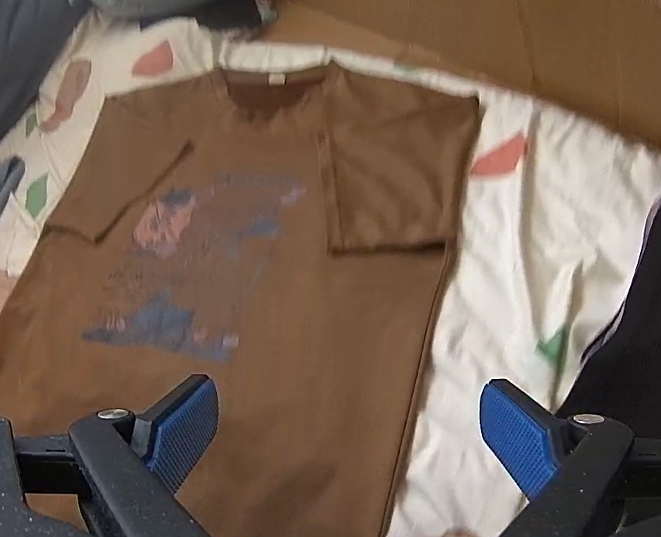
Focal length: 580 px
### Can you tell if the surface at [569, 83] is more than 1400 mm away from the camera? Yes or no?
no

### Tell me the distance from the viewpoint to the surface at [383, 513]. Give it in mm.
About 425 mm.

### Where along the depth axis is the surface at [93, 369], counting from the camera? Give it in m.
Its depth is about 0.584 m.

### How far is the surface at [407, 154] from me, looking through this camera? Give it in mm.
Close to 624 mm.

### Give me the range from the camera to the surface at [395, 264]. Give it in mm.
Maybe 554 mm.

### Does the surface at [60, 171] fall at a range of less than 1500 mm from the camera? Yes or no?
yes

